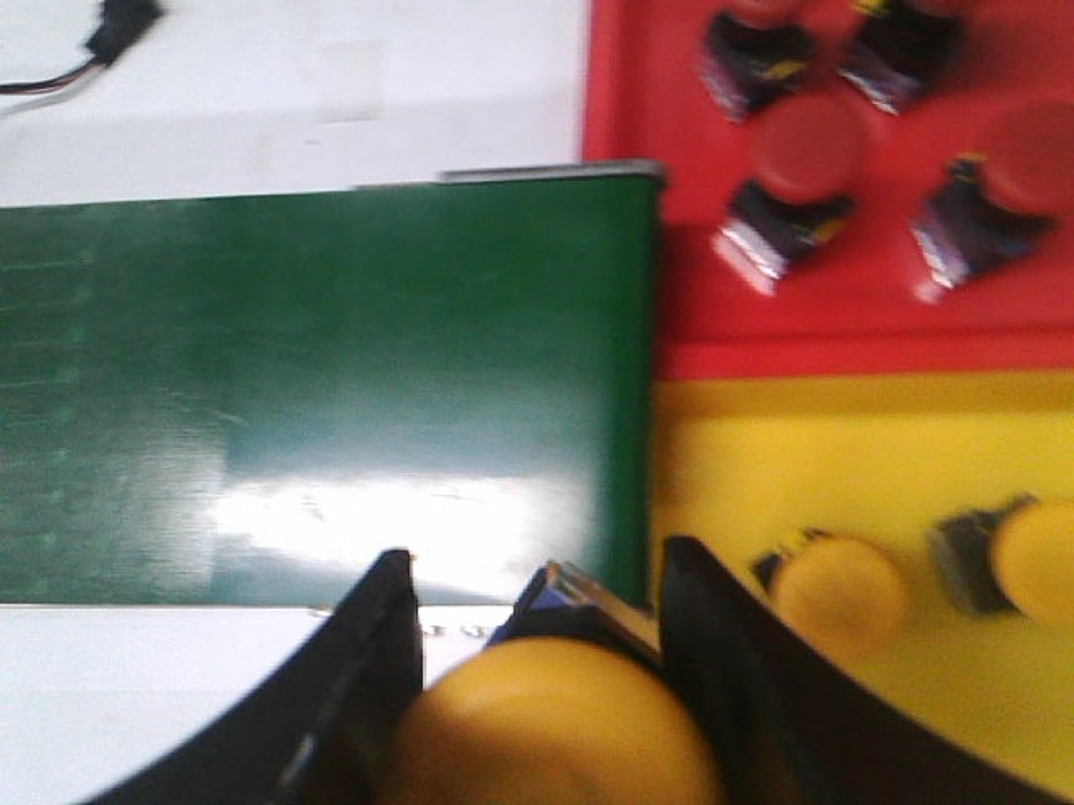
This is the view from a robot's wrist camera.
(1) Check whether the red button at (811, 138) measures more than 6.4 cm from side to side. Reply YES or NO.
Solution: NO
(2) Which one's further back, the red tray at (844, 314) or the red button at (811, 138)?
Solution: The farther one is the red tray.
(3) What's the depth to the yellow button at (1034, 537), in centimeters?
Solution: Roughly 24.4 cm.
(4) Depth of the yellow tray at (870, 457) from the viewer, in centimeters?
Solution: Roughly 31.8 cm.
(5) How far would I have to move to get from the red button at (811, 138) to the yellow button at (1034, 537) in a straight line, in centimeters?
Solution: Around 13.9 cm, point to point.
